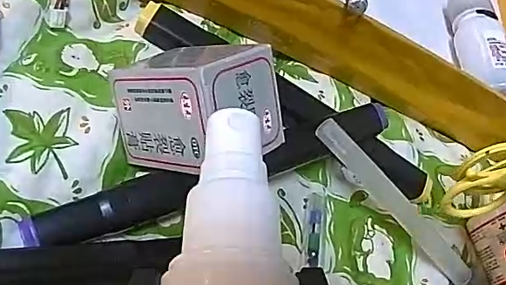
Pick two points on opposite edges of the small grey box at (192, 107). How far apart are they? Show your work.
Actual span ≈ 5.3 cm
Endpoints: (118, 123), (276, 91)
Apparent span = sqrt((276 - 118)^2 + (123 - 91)^2) = 161 px
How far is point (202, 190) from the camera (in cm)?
11.7
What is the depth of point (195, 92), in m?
0.15
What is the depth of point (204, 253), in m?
0.10
